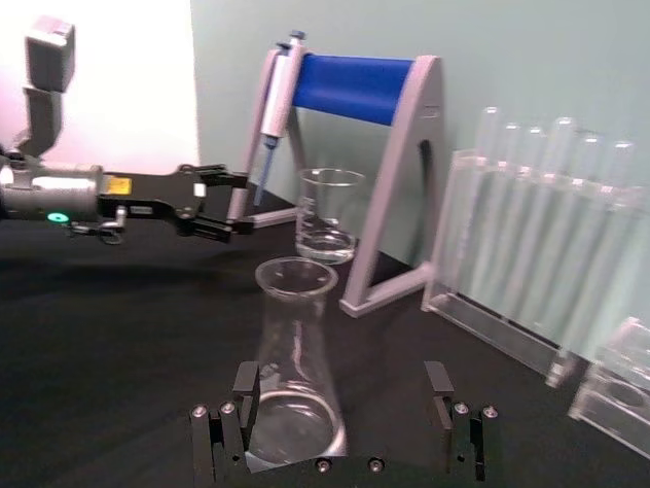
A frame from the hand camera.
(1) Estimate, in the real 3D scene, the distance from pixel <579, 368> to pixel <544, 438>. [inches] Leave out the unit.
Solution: 4.7
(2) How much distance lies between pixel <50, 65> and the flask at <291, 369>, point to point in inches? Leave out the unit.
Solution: 10.7
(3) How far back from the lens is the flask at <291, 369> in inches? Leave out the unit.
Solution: 9.2
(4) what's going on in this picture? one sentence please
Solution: a robot gripper is positioned around a glass conical flask on a black tabletop, with a beaker, a pipette on a stand, a rack of test tubes and another robot arm nearby.
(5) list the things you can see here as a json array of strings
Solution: ["conical flask", "beaker", "pipette", "pipette stand", "test tubes", "clear test tube rack", "clear plastic holder", "robot arm", "gripper fingers", "black tabletop"]
